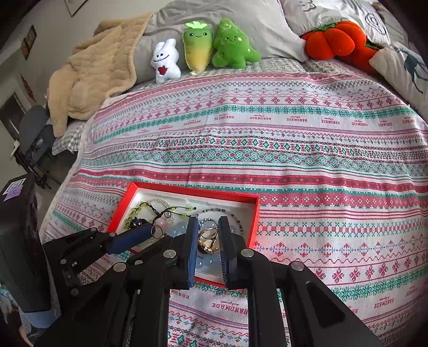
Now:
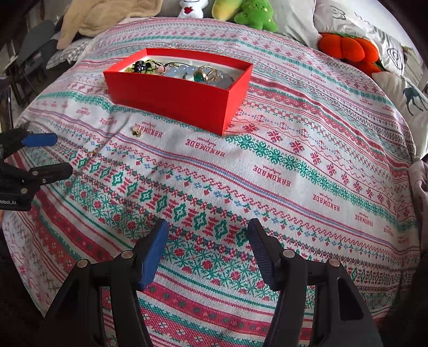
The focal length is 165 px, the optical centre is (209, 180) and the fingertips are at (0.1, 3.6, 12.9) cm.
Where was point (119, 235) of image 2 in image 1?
out of view
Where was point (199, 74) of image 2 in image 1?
[203, 247]
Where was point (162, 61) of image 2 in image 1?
[157, 201]
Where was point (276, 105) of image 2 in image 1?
[295, 214]
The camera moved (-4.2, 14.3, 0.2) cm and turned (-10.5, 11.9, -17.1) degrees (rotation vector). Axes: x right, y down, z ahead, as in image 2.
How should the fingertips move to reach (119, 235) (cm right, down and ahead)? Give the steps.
Match in image 1: out of view, so can't triangulate
Estimated depth ~ 11.2 cm
Right of the camera ~ -7.1 cm
Down from the camera ~ 4.4 cm
From the fingertips = (right, down, depth) - fingertips = (-7.1, 4.4, 11.2) - (0.1, 3.6, 12.9) = (-7.2, 0.8, -1.7) cm
Between the fingers? no
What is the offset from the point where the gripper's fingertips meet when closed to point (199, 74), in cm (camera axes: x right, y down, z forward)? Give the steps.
Match in image 1: (203, 247)
Lens distortion: too large to triangulate
Estimated depth ~ 15.3 cm
Right of the camera ~ -1.1 cm
Down from the camera ~ -11.7 cm
From the fingertips = (right, down, depth) - fingertips = (-1.1, -11.7, 15.3) - (0.1, 3.6, 12.9) = (-1.2, -15.3, 2.4) cm
Between the fingers? no
